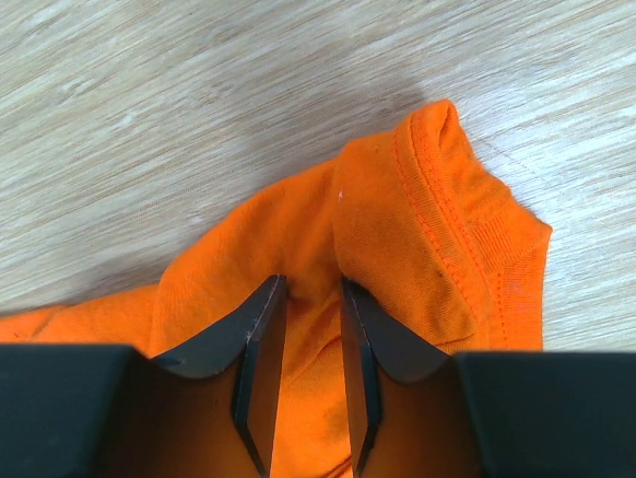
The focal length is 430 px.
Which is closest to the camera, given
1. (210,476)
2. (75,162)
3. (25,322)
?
(210,476)

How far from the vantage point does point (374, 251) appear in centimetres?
11.5

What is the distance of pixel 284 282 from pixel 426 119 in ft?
0.219

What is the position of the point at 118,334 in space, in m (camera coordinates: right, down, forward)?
(-0.075, 0.036, 0.161)

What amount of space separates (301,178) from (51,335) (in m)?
0.119

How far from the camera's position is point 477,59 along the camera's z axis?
0.124 metres

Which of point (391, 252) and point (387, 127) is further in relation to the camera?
point (387, 127)

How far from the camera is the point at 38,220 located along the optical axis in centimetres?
16.5

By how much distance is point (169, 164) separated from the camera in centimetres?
14.9

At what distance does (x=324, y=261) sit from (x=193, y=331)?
0.178ft

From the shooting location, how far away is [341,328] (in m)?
0.141

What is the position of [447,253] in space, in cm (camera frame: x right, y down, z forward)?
(3.3, 0.4, 10.8)

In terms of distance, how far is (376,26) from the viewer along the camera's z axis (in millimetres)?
126

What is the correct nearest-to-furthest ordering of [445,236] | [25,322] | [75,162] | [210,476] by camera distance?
[210,476]
[445,236]
[75,162]
[25,322]

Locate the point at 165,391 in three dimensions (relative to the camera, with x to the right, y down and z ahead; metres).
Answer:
(-0.016, 0.016, 0.044)

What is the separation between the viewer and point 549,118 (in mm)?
127

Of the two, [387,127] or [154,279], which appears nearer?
[387,127]

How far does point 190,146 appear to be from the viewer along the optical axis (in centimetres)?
14.6

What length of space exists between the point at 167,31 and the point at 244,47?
0.026 metres

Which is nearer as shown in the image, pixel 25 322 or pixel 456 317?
pixel 456 317

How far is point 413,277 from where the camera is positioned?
4.43 inches

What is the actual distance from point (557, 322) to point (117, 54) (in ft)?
0.571
